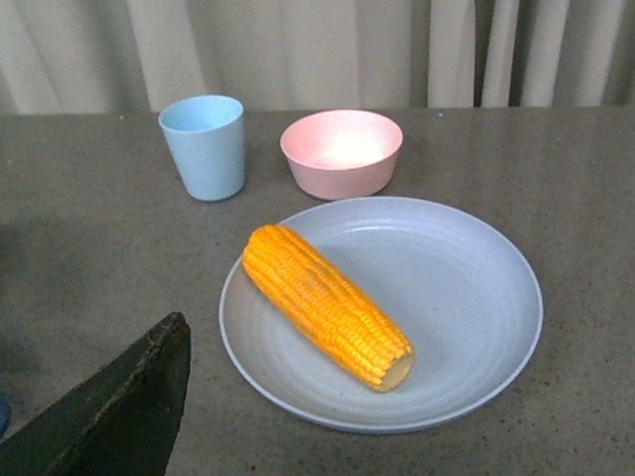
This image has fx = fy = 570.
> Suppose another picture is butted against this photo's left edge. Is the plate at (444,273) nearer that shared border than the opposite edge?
No
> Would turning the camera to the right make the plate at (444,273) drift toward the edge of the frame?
No
